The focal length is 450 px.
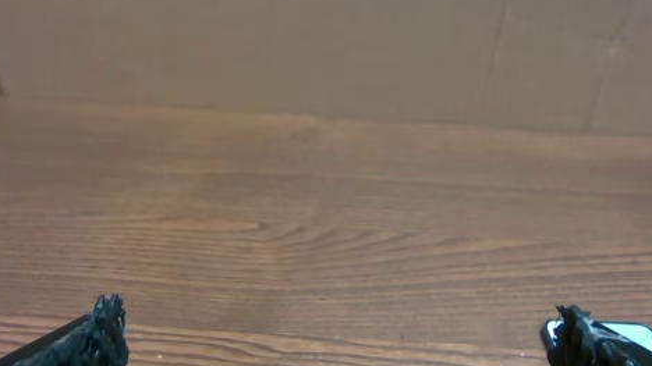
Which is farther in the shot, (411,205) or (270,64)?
(270,64)

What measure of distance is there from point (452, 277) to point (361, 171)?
0.176m

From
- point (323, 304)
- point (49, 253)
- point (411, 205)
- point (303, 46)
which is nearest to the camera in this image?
point (323, 304)

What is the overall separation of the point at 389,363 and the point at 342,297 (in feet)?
0.211

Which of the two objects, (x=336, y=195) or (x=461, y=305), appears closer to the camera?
(x=461, y=305)

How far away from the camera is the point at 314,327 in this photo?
1.018ft

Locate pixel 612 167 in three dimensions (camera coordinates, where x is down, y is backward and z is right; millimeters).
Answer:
(-18, -517, 338)

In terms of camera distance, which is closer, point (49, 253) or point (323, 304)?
point (323, 304)

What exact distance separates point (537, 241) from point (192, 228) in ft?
0.998

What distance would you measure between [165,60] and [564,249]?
0.526m

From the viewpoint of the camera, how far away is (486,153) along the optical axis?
538mm

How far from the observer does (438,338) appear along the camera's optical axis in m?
0.302

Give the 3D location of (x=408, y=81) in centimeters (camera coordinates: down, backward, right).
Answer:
(-13.5, -59.4, 11.0)

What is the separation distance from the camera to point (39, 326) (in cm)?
30.7

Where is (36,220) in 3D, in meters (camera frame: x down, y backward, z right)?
(0.033, -0.409, -0.255)

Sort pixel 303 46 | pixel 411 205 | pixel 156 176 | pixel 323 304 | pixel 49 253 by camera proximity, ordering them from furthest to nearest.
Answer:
pixel 303 46 > pixel 156 176 > pixel 411 205 > pixel 49 253 > pixel 323 304

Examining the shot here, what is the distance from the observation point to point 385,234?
1.310ft

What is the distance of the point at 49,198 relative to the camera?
0.439 m

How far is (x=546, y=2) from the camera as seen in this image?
53.1 centimetres

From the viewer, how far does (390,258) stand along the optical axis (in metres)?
0.373

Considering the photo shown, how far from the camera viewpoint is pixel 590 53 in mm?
556

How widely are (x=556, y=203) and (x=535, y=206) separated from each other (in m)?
0.024

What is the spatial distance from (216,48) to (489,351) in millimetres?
485
